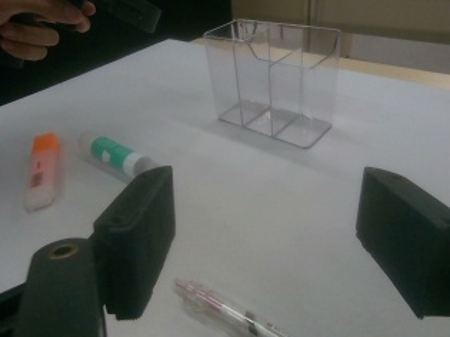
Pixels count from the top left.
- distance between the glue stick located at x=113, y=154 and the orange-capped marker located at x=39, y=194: 0.074 m.
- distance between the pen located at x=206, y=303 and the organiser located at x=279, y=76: 0.199 m.
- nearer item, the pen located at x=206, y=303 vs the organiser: The pen.
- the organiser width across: 0.130 m.
